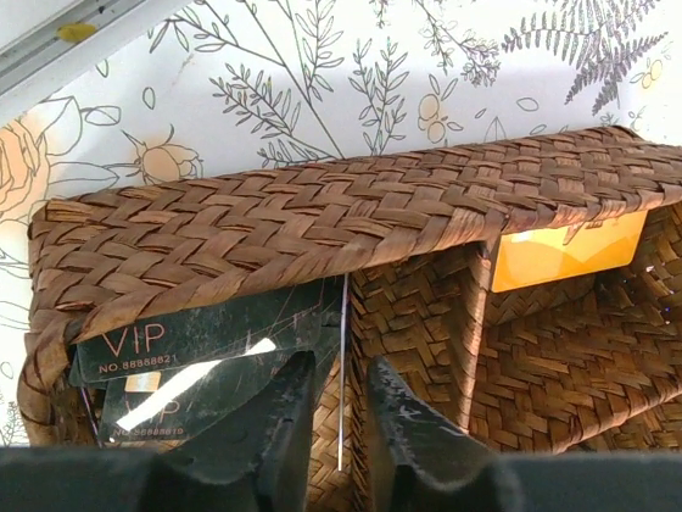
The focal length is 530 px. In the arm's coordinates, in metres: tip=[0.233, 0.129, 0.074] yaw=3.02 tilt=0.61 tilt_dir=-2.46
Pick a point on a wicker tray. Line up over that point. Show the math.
Wicker tray: at (581, 362)
Spot straight below the gripper: (280, 297)
Offset right in the picture ≈ 0.130 m
Offset up in the picture ≈ -0.047 m
Picture right, in the arm's axes = (cos(yaw), sin(yaw)) = (cos(3.02), sin(3.02)) = (-0.993, 0.121)
Picture up, in the arm's axes = (-sin(yaw), cos(yaw)) = (-0.121, -0.993)
Move = offset right × picture right + offset up × picture up = 0.130 × (-0.993, 0.121) + (-0.047) × (-0.121, -0.993) = (-0.123, 0.062) m
New position = tip + move = (0.233, 0.129) + (-0.123, 0.062) = (0.110, 0.191) m
Length of the move = √((-0.123)² + 0.062²) = 0.138 m
Lined up before moving (within 0.02 m)? 0.138 ≥ 0.02, so no
